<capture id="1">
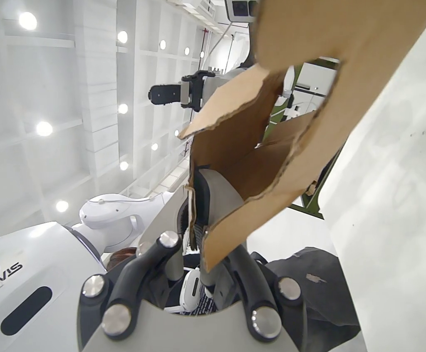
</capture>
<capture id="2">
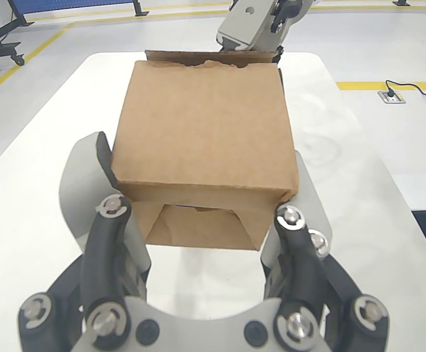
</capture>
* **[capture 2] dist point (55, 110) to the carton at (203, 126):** 48cm.
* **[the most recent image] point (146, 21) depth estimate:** 251cm.
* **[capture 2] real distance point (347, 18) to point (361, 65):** 96cm.
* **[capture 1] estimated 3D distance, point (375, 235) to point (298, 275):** 34cm.
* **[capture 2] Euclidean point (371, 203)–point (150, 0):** 317cm.
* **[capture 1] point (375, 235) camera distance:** 30cm.
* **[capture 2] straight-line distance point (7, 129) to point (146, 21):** 181cm.
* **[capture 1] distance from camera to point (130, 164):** 480cm.
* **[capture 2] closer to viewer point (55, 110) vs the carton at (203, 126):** The carton at (203, 126).
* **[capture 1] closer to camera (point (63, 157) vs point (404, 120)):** Point (404, 120).
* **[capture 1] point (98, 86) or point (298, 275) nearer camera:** Point (298, 275).
